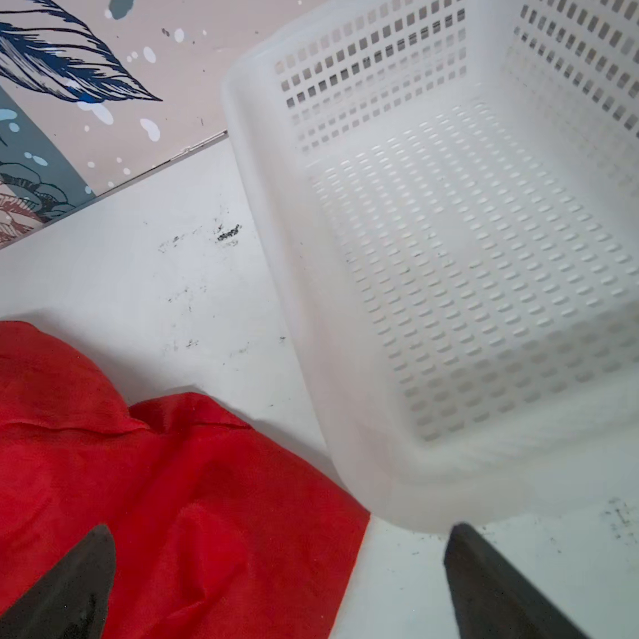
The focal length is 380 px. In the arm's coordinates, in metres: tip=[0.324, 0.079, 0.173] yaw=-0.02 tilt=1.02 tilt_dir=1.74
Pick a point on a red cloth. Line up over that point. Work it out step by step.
Red cloth: pixel (28, 459)
Going straight down, the gripper lands at: (358, 552)
Offset right in the picture ≈ -0.191 m
Offset up in the picture ≈ 0.049 m
Picture right, in the arm's axes = (cos(yaw), sin(yaw)) = (cos(-0.02), sin(-0.02)) = (1.000, -0.020)
Picture up, in the arm's axes = (-sin(yaw), cos(yaw)) = (0.020, 1.000)
Move = offset right × picture right + offset up × picture up = -0.191 × (1.000, -0.020) + 0.049 × (0.020, 1.000) = (-0.190, 0.053) m
New position = tip + move = (0.324, 0.079) + (-0.190, 0.053) = (0.134, 0.132) m
Length of the move = √((-0.190)² + 0.053²) = 0.197 m
Lined up before moving (within 0.02 m)? 0.197 ≥ 0.02, so no
